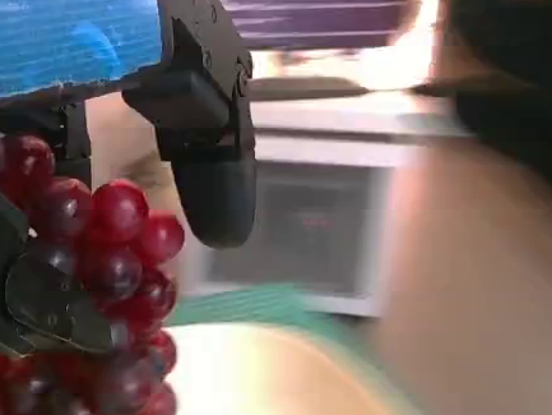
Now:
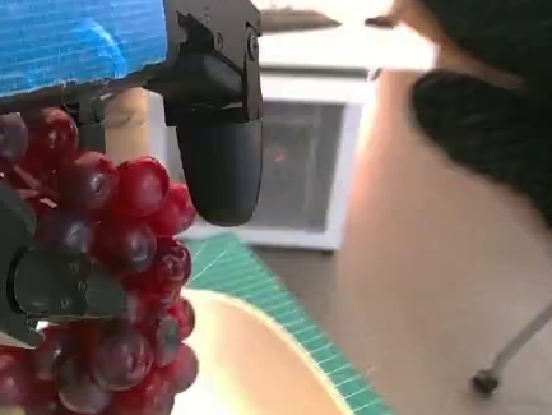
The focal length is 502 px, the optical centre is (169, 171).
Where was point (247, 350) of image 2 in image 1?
[321, 381]
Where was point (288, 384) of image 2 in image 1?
[364, 414]
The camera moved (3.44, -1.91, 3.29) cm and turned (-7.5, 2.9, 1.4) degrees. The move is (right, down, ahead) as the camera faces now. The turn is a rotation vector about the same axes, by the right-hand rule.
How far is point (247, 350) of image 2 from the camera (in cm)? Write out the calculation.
Match in image 1: (321, 381)
Lens distortion: small
Without the rotation = (321, 381) rotated by (7.5, -2.9, -1.4) degrees = (292, 302)
Disparity in y = 302 - 350 = -48 px
Pixels from centre = 302 - 171 = 131 px
Depth = (focal length · move down - pixels from centre · move ahead) / disparity = (502 · (-1.91) - 131 · 3.29) / (-48) = (-958.82 - 430.99) / (-48) = -1389.81 / (-48) = 29.0 cm
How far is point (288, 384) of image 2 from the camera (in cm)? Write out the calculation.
Match in image 1: (364, 414)
Lens distortion: small
Without the rotation = (364, 414) rotated by (7.5, -2.9, -1.4) degrees = (331, 330)
Disparity in y = 330 - 384 = -54 px
Pixels from centre = 330 - 171 = 159 px
Depth = (focal length · move down - pixels from centre · move ahead) / disparity = (502 · (-1.91) - 159 · 3.29) / (-54) = (-958.82 - 523.11) / (-54) = -1481.93 / (-54) = 27.4 cm
